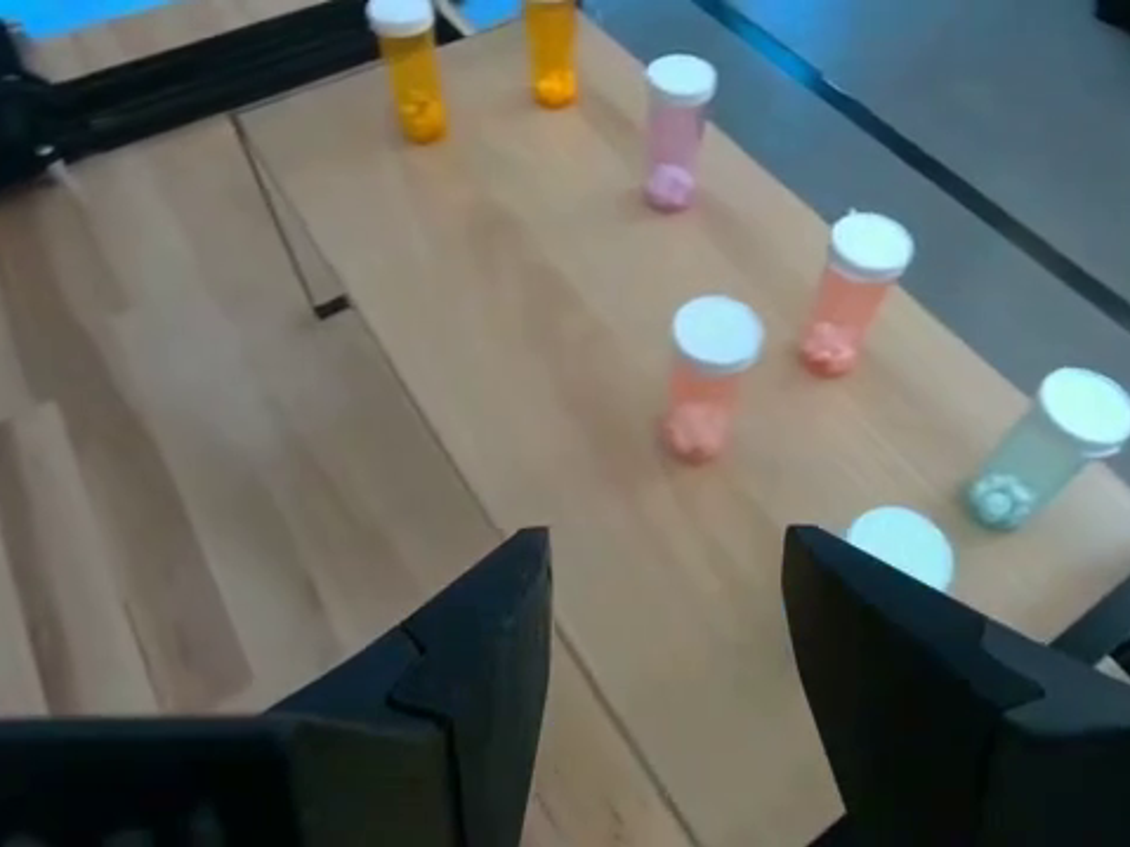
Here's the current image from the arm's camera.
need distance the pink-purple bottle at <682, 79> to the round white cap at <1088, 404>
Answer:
The distance is about 18.5 centimeters.
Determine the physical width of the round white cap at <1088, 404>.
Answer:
roughly 2.6 centimeters
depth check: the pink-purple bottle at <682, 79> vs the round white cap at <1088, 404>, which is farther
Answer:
the pink-purple bottle
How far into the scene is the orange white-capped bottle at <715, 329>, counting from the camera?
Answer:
Approximately 22.8 centimeters.
